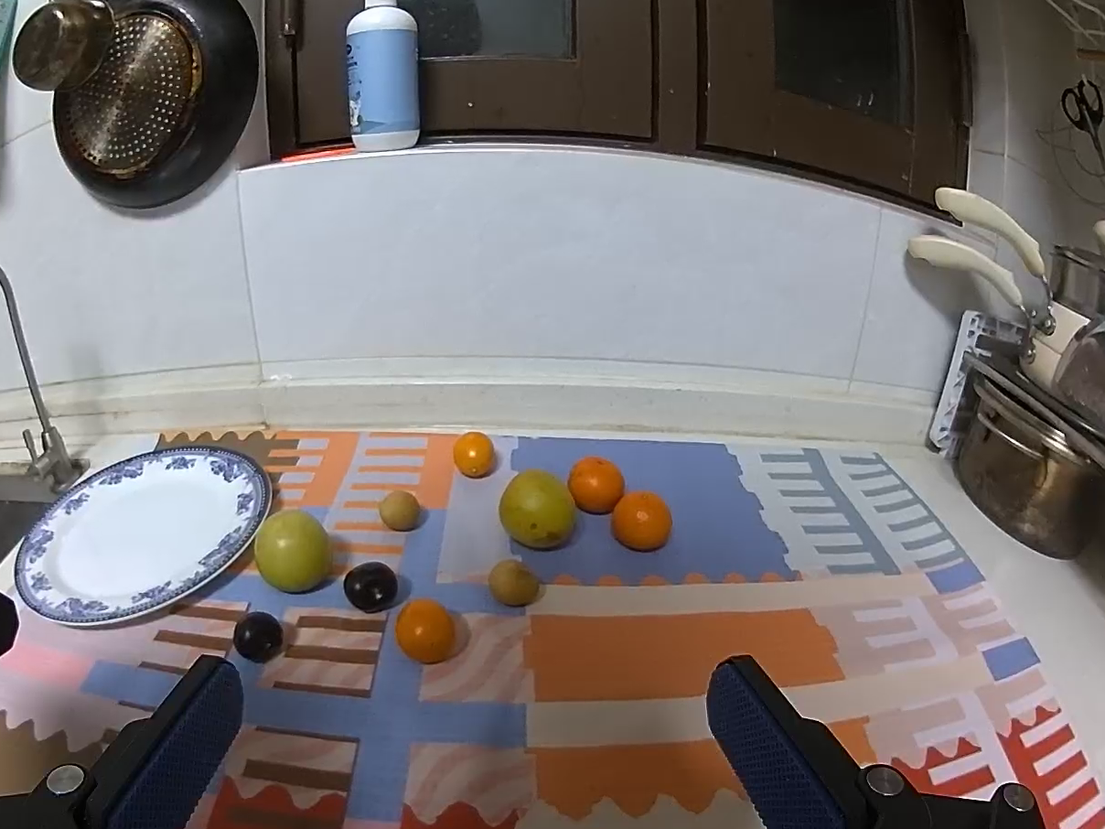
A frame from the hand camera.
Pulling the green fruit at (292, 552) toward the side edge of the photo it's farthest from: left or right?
Right.
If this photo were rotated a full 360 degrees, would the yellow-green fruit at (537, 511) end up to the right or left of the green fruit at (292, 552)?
Right.
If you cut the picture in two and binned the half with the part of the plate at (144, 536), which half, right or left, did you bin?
Left.
